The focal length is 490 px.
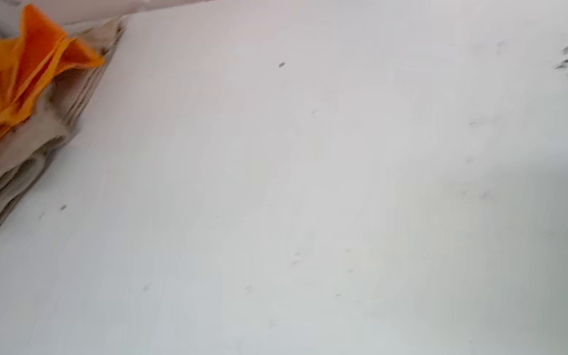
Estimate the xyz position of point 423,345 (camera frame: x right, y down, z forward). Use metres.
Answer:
(0.077, 0.087, 0.269)

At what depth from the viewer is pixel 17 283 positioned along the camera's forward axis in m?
0.50

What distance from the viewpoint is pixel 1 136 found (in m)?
0.55

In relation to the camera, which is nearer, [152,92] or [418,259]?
[418,259]

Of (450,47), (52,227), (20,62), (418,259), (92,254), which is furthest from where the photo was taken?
(20,62)

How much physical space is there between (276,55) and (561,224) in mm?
315

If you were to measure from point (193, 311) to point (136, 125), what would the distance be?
230 mm

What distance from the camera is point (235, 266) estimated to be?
375 millimetres

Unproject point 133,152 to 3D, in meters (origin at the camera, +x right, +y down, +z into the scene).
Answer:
(-0.130, -0.024, 0.517)

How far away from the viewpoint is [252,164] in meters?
0.42

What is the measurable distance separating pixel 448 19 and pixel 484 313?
0.773 ft

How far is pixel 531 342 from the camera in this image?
0.24 metres

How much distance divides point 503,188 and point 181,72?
14.69 inches

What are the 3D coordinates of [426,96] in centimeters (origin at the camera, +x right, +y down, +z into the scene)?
(10.7, -5.7, 35.7)

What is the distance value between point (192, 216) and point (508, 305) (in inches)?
10.12

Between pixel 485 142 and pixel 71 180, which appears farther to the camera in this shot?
pixel 71 180

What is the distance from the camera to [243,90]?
481mm

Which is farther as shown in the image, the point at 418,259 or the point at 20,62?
the point at 20,62

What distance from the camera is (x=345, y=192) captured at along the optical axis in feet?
1.16

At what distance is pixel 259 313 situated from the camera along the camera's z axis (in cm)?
34.3

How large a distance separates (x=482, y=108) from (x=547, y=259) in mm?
115

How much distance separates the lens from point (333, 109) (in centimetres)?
40.4

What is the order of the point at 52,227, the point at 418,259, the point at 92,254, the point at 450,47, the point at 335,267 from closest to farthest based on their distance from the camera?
the point at 418,259 < the point at 335,267 < the point at 450,47 < the point at 92,254 < the point at 52,227
